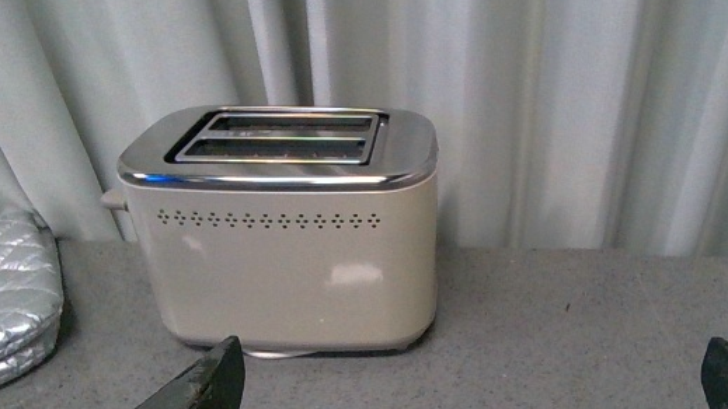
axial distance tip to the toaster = 29 cm
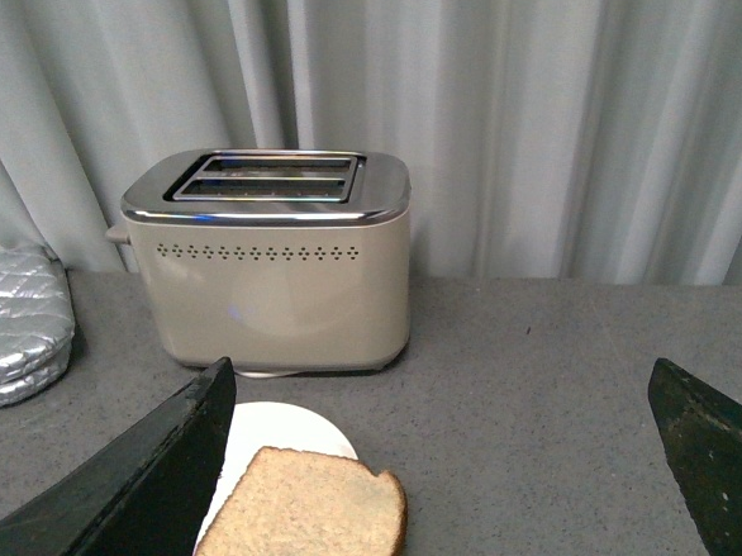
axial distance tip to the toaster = 29 cm
